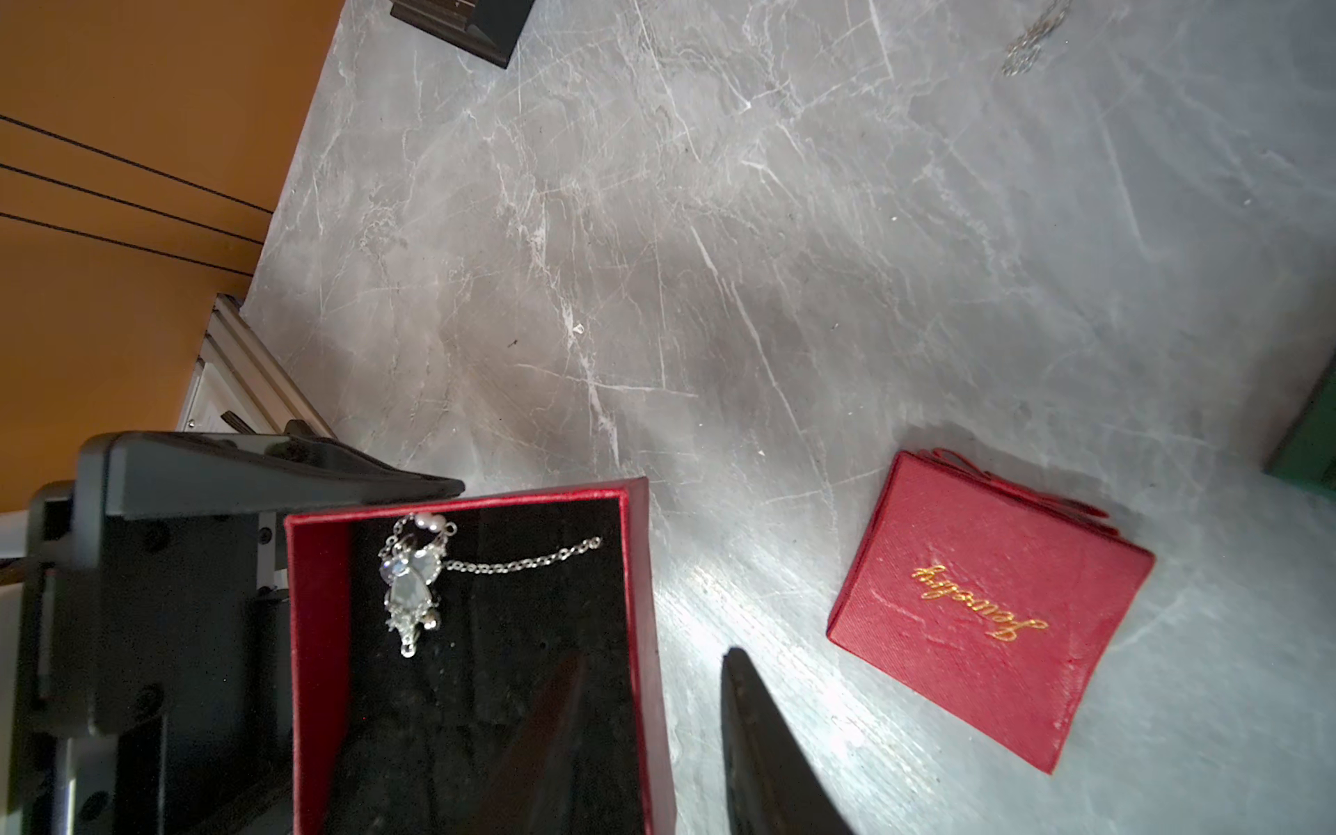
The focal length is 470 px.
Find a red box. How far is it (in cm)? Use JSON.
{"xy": [995, 581], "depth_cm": 18.5}
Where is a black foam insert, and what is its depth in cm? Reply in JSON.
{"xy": [438, 708], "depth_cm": 10.7}
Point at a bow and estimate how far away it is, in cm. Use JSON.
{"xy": [1078, 511], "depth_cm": 17.9}
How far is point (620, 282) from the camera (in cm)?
28.8
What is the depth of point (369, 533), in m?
0.118
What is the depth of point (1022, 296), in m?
0.199
